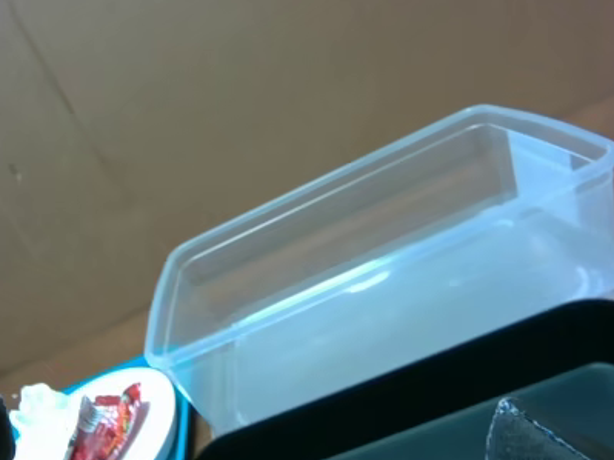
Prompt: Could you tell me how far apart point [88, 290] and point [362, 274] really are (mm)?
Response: 458

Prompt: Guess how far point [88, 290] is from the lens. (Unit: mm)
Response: 623

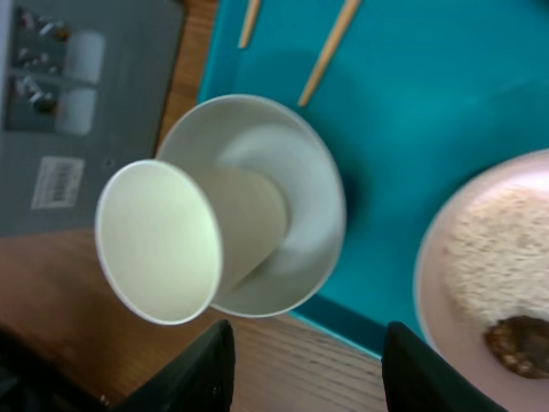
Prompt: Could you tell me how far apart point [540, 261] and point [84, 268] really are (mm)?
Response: 342

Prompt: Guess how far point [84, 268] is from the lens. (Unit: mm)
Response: 340

